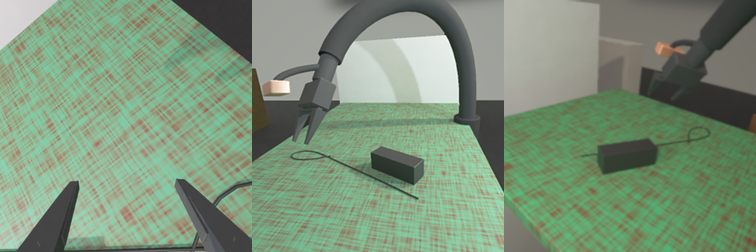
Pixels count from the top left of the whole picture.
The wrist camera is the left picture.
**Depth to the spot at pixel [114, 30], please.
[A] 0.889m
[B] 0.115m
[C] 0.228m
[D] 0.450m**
[C] 0.228m

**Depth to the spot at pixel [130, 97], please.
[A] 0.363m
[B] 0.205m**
[B] 0.205m

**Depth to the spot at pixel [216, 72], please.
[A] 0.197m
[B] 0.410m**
[A] 0.197m

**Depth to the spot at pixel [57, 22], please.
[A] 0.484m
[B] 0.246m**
[B] 0.246m

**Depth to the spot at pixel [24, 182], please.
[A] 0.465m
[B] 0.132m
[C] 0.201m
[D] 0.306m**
[C] 0.201m

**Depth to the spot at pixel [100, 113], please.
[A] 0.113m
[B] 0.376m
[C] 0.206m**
[C] 0.206m

